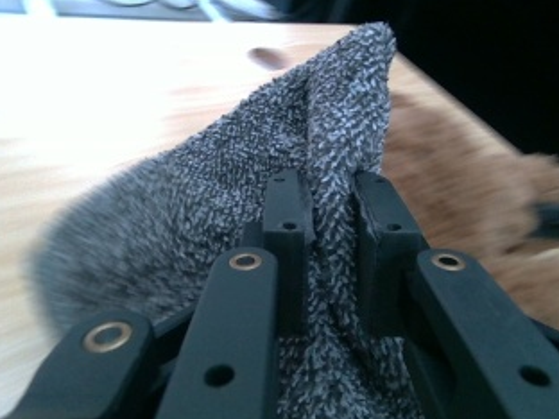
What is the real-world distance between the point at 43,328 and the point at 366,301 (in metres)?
0.18

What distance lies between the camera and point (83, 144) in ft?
0.92

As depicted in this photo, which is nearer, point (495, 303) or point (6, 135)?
point (495, 303)

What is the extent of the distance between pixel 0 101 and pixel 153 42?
15.5cm

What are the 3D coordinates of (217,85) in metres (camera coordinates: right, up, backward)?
(-0.058, 0.118, -0.372)

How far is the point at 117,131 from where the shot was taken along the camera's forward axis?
0.970 feet

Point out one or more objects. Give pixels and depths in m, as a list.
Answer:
- grey cloth [316,174]: 0.104 m

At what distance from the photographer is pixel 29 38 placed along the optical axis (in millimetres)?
339

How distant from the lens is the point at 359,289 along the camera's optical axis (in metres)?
0.09

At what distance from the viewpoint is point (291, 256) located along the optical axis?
0.08 metres

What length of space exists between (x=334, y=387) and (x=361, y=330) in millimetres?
15

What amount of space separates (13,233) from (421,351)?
0.23 m

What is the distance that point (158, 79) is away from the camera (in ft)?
1.15

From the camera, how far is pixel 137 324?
6.4 centimetres

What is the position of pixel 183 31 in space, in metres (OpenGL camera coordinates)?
(-0.102, 0.190, -0.420)

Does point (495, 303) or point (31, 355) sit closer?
point (495, 303)

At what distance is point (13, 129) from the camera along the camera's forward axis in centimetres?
27.0

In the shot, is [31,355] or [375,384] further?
[31,355]
